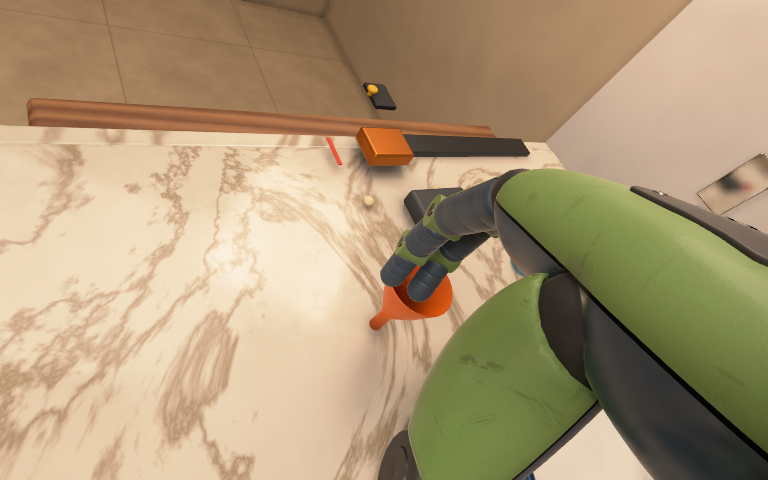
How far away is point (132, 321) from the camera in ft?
1.462

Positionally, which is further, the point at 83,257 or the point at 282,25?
the point at 282,25

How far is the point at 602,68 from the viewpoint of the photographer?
4.312ft

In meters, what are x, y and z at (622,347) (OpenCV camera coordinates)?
(0.035, 0.016, 0.061)

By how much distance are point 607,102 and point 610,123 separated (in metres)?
0.064

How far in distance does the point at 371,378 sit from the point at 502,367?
1.588 feet

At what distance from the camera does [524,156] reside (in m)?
1.042

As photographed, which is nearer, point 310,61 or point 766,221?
point 766,221

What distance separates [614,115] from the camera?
4.118 ft

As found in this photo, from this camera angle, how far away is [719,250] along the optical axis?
0.062m

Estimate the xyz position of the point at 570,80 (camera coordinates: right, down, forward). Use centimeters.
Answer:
(61.8, -52.8, 140.0)

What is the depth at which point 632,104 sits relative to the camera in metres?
1.212

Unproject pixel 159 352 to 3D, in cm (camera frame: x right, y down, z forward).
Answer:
(-23.4, 11.7, 44.2)

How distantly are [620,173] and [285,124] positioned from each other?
1.003 m

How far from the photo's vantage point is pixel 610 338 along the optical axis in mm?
64

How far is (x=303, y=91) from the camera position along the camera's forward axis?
2110mm

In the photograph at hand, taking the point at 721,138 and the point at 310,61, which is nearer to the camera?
the point at 721,138

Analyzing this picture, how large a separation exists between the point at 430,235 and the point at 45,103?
67.7 centimetres

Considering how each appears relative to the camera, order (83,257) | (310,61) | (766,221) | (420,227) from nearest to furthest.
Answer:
(420,227) < (83,257) < (766,221) < (310,61)

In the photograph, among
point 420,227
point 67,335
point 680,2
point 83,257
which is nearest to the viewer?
point 420,227

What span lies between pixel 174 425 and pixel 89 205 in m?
0.271

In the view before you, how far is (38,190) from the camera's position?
1.553 feet

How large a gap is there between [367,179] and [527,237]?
65.0cm
